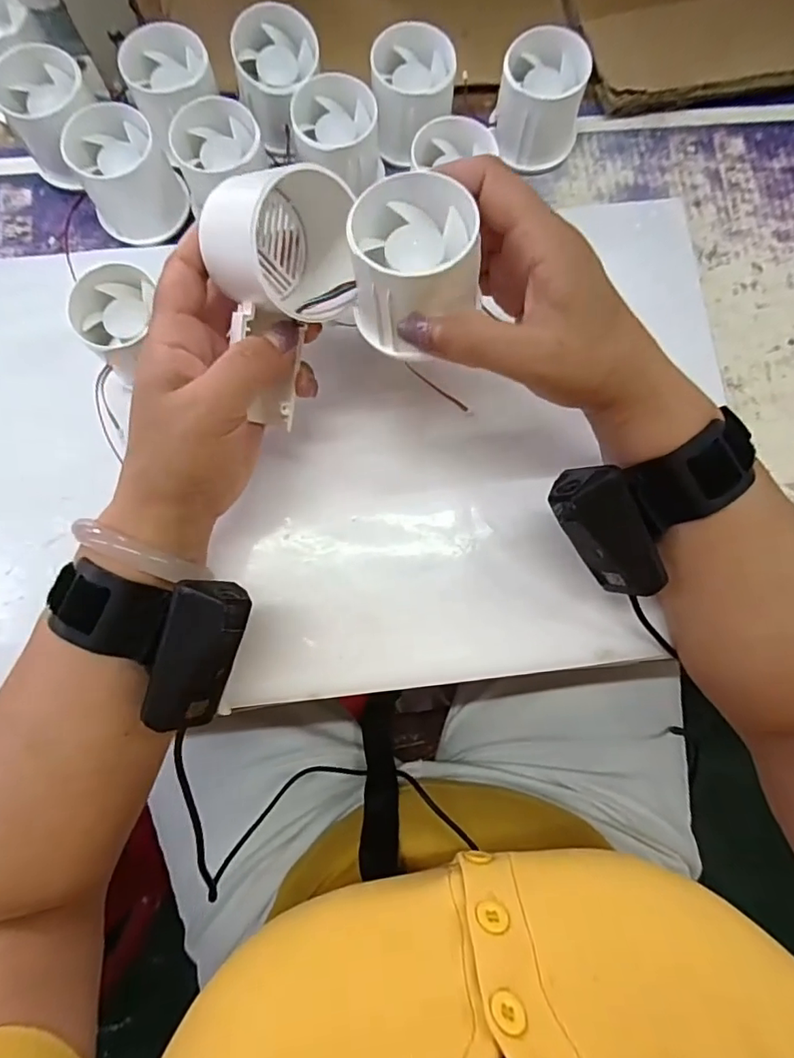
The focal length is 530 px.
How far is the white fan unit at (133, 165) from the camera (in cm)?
32.6
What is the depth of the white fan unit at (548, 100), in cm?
34.0
